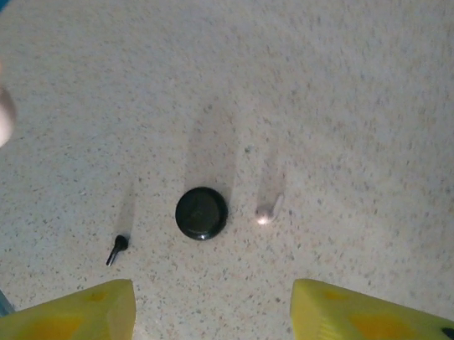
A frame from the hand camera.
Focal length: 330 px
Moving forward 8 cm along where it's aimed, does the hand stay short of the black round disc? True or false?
true
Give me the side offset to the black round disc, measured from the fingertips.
0.7 cm left
